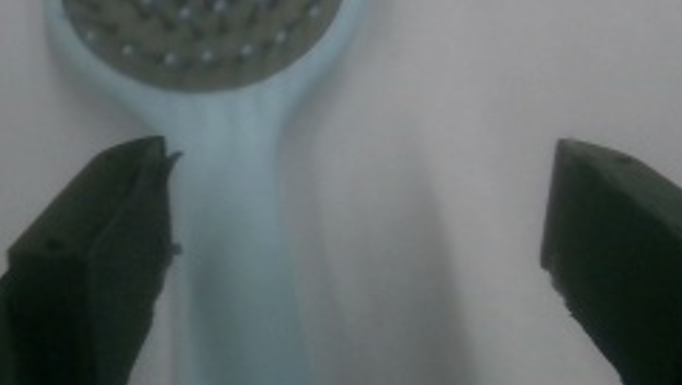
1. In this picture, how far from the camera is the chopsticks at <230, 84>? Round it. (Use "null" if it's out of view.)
null
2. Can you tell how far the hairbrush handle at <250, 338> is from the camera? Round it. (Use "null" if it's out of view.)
Around 14cm.
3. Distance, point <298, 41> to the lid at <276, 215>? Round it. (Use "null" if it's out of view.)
null
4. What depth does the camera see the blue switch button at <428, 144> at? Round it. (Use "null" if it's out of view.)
null
